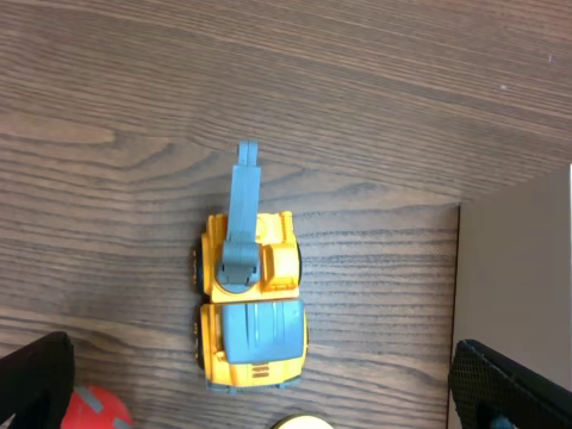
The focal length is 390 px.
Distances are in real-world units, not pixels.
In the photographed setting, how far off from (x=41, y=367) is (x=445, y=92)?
0.337 meters

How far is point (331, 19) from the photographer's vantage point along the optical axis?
319 millimetres

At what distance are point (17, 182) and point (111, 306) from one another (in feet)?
0.327

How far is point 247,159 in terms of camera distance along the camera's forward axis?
0.192 metres

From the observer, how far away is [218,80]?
11.15 inches

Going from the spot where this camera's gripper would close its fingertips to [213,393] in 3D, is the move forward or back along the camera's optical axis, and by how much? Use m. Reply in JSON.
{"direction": "forward", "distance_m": 0.139}

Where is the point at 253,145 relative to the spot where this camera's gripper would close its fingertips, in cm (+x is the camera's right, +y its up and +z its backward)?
(-1.1, 6.8, -10.0)

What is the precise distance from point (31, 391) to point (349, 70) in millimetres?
298

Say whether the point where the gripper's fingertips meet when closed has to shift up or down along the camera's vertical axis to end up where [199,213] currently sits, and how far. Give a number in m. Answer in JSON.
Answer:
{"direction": "up", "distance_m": 0.034}

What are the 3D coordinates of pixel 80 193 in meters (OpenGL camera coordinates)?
(-0.133, 0.013, -0.243)

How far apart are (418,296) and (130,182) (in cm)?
21.4

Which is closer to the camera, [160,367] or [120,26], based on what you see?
[160,367]

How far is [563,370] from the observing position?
201 millimetres

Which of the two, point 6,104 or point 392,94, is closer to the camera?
point 6,104

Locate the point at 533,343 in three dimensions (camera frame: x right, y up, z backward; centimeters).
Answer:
(13.8, -7.3, -22.2)

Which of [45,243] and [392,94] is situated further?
[392,94]

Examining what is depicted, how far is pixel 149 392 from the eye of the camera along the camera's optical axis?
0.226m

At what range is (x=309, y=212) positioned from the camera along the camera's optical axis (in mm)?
275

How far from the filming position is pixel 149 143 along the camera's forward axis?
10.25 inches

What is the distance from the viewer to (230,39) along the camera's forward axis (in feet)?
0.962

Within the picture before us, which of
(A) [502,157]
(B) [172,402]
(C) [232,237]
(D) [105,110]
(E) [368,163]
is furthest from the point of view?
(A) [502,157]

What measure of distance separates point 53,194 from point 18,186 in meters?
0.022

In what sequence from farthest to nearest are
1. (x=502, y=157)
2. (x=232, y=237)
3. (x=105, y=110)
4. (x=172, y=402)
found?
1. (x=502, y=157)
2. (x=105, y=110)
3. (x=172, y=402)
4. (x=232, y=237)

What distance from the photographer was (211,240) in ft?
0.696

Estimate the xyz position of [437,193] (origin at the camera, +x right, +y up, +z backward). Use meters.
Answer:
(0.116, 0.016, -0.303)

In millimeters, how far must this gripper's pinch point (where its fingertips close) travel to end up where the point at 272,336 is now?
92

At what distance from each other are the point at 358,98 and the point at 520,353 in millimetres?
204
